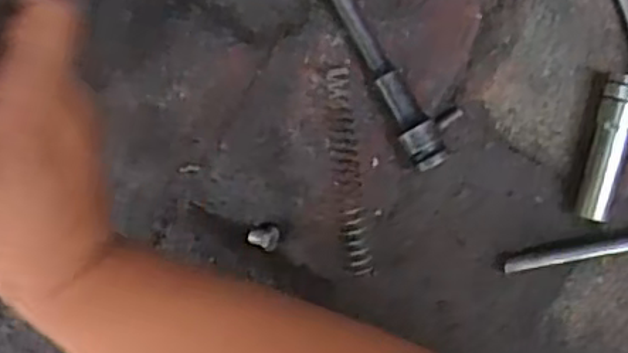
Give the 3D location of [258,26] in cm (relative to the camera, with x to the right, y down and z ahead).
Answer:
(-3.2, -8.6, 45.5)

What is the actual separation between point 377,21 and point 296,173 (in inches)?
3.81

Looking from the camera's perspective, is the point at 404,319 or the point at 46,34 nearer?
the point at 46,34

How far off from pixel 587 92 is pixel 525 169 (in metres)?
0.054

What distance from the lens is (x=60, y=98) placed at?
0.935ft

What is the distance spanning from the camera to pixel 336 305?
456mm

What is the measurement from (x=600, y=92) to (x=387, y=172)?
0.124m

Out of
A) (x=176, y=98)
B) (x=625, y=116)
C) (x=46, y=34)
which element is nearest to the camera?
(x=46, y=34)

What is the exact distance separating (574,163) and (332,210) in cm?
13.7

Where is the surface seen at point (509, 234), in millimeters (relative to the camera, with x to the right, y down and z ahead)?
(110, 33, 441)

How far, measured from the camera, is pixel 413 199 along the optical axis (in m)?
0.450

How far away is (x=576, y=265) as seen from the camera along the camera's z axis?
0.435 meters

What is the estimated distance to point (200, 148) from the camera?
46.0 centimetres

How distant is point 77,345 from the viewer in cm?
29.8

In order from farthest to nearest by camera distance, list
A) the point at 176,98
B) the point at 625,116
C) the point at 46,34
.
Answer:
the point at 176,98, the point at 625,116, the point at 46,34

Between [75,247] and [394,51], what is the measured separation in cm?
21.8

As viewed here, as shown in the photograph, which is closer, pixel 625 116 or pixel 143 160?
pixel 625 116

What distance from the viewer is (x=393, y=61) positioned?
0.440 m

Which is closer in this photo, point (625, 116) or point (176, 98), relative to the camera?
point (625, 116)

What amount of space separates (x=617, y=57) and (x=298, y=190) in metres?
0.191

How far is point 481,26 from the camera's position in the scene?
0.435 m

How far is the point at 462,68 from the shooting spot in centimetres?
43.8

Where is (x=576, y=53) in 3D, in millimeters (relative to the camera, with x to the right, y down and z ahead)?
(144, -68, 429)
